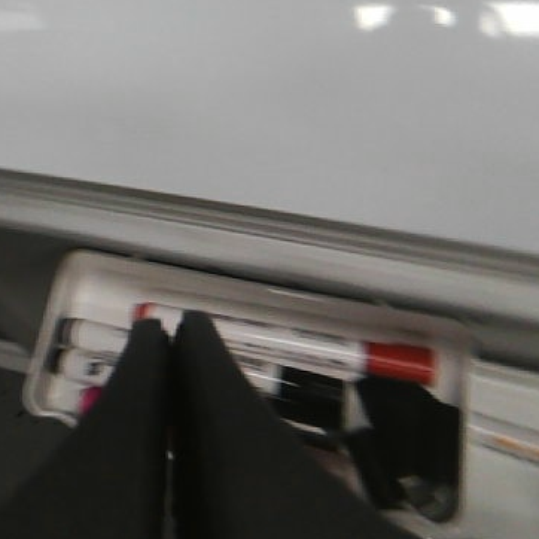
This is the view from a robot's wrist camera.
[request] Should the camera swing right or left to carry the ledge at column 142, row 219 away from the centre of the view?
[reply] right
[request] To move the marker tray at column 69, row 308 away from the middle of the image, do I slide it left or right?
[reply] left
